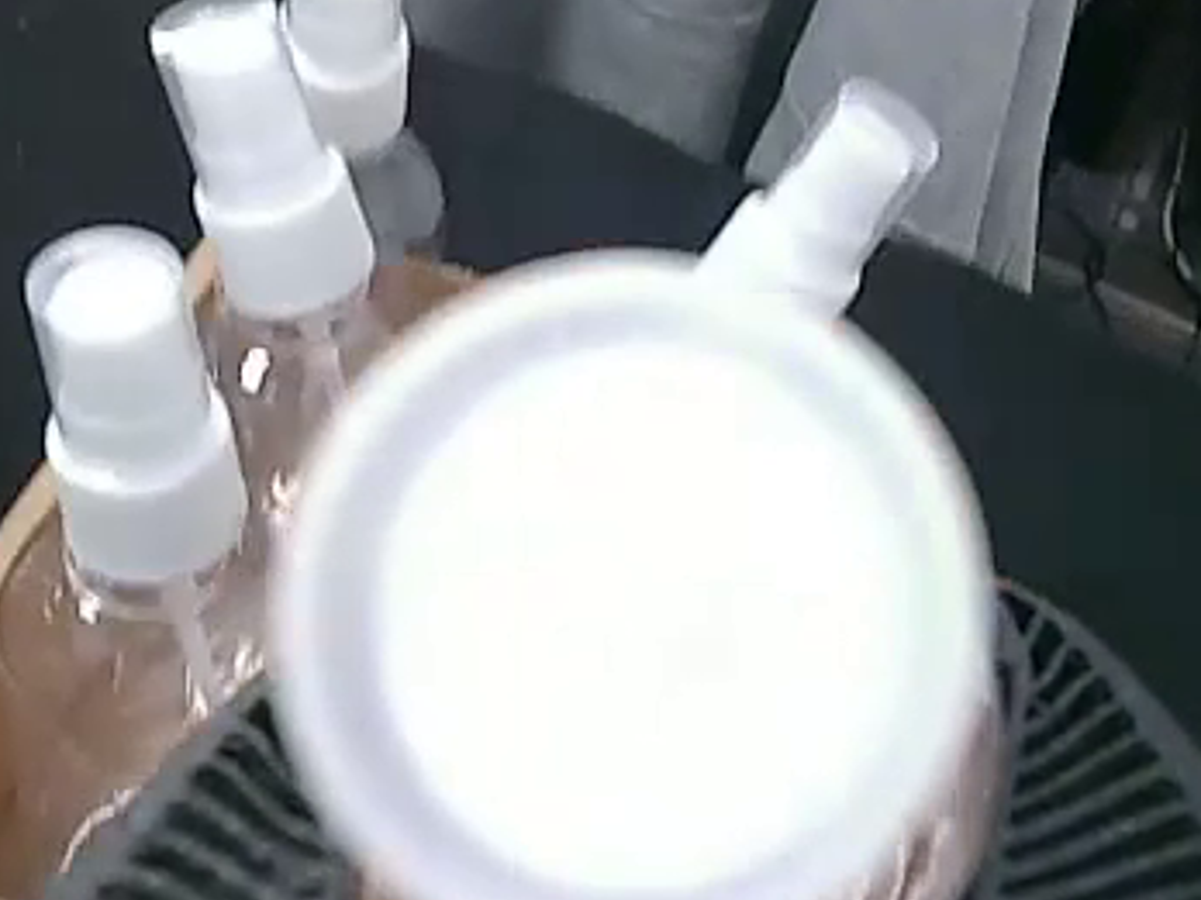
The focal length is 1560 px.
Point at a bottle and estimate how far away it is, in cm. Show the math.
Position in the image: (295, 325)
Endpoints: (220, 264), (369, 237)
Apparent size = √((369 - 220)² + (264 - 237)²) = 151 px
Physical size ≈ 2.4 cm
Distance from the camera = focal length × physical size / apparent size = 1560 × 2.4 / 151 = 24.8 cm
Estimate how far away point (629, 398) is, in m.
0.10
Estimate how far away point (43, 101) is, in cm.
44.6
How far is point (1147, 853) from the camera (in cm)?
9.9
